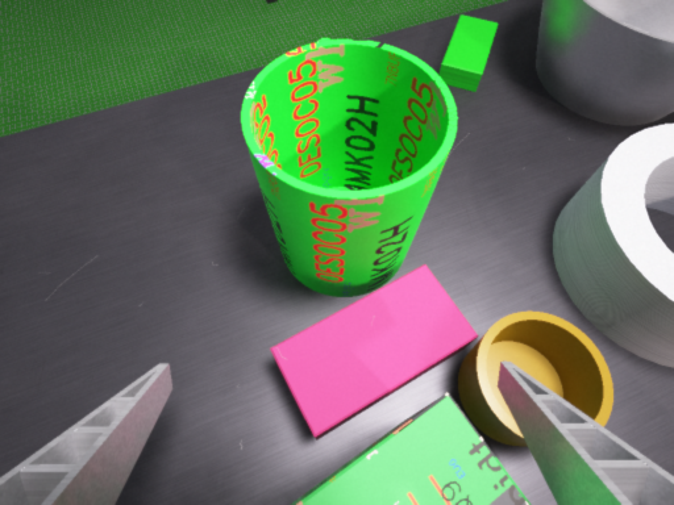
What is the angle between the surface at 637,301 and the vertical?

0 deg

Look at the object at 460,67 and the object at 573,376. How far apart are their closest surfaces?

6.7 inches

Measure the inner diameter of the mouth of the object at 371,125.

2.8 inches

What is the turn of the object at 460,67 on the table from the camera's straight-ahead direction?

20 deg

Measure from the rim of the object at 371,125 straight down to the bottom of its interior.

3.6 inches

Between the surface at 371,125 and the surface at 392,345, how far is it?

4.1 inches

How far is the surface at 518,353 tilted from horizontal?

0 deg

